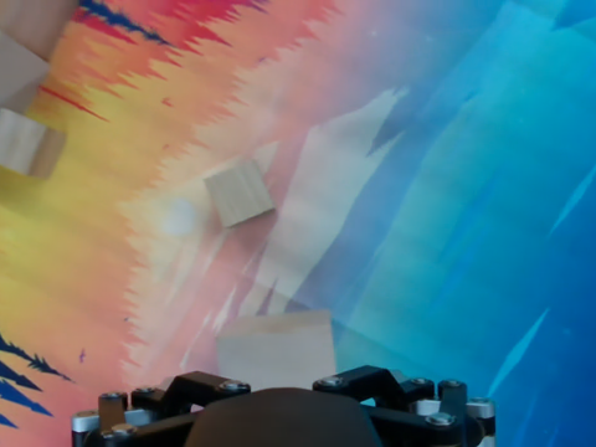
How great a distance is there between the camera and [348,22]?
0.339 metres

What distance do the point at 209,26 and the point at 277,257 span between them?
146 mm

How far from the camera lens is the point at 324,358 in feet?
0.900

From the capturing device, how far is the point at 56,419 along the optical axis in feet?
1.115

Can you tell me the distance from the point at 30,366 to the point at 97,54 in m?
0.197

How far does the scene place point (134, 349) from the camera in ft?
1.113

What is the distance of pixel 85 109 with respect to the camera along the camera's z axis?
34.4cm

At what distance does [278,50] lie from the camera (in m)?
0.340

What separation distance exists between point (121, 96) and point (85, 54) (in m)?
0.034

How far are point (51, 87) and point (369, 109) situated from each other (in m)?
0.195

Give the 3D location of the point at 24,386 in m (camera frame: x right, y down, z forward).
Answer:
(-0.168, 0.100, 0.341)

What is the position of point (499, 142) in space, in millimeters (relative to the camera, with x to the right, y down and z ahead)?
(119, -48, 335)

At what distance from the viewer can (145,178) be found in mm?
342

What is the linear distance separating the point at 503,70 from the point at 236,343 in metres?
0.221

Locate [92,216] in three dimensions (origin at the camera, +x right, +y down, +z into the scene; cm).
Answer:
(-12.6, -0.4, 34.2)

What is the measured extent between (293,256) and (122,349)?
11.9 cm

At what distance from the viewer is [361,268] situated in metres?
0.336

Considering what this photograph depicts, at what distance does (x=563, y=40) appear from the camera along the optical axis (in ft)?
1.099
